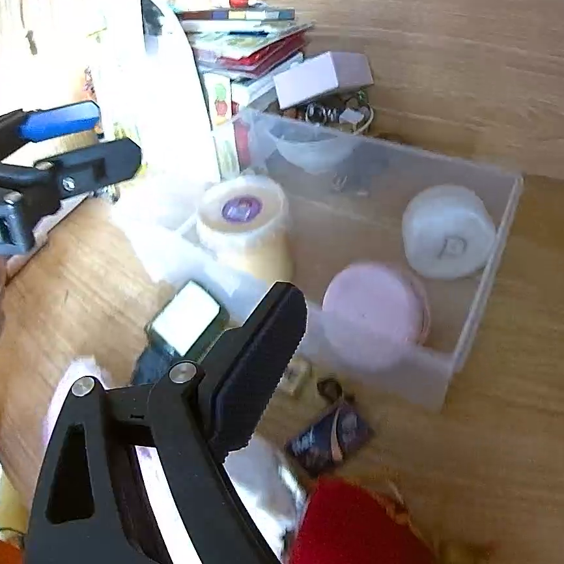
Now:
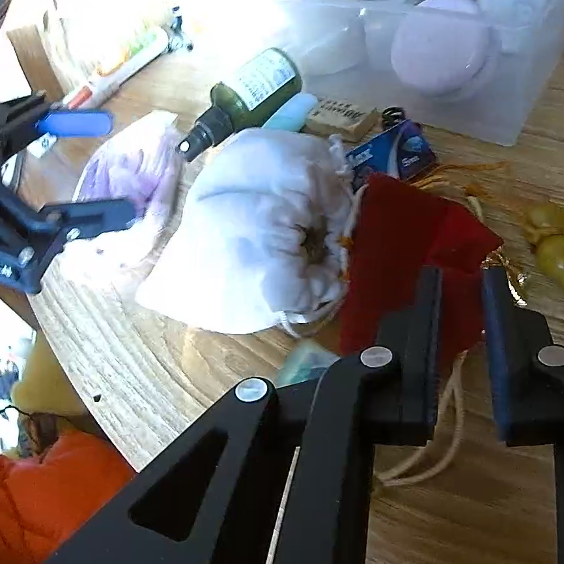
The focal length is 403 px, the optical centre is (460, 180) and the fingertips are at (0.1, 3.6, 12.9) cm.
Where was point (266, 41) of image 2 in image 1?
[185, 266]
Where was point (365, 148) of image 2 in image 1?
[308, 434]
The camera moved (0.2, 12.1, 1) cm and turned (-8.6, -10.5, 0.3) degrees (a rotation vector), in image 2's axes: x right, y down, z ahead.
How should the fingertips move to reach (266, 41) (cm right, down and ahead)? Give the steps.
In image 1: (185, 266)
Lens distortion: too large to triangulate
Estimated depth ≈ 23.8 cm
Right of the camera ≈ -13.1 cm
Down from the camera ≈ -9.4 cm
From the fingertips = (right, down, depth) - fingertips = (-13.1, -9.4, 23.8) - (0.1, 3.6, 12.9) = (-13.2, -13.0, 10.9) cm
Would closing now pinch that exact spot? no
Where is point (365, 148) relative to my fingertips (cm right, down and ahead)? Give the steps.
In image 1: (308, 434)
Lens distortion: too large to triangulate
Estimated depth ≈ 19.1 cm
Right of the camera = (x - centre x) * depth / focal length = (365 - 460) * 19.1 / 403 = -4.5 cm
Down from the camera = (y - centre y) * depth / focal length = (148 - 180) * 19.1 / 403 = -1.5 cm
From the fingertips = (right, down, depth) - fingertips = (-4.5, -1.5, 19.1) - (0.1, 3.6, 12.9) = (-4.6, -5.1, 6.2) cm
Would closing now pinch that exact spot? no
